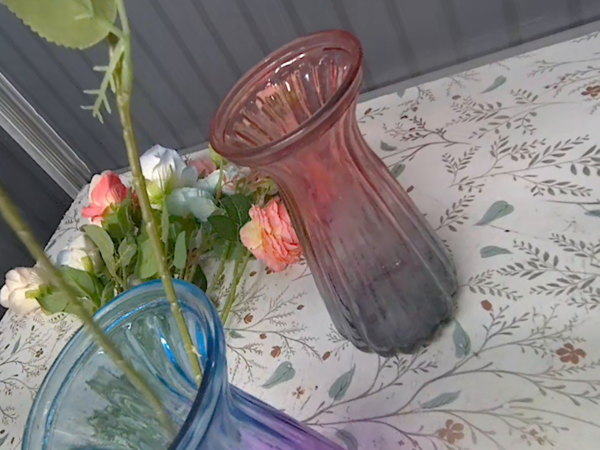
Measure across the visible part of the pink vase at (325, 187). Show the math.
True span ≈ 21.9 cm
Opposite edges: (269, 55), (395, 353)
Span in the image = √((395 - 269)² + (353 - 55)²) = 324 px
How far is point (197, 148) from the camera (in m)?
0.829
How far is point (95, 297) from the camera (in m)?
0.653
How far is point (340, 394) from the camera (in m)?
0.398
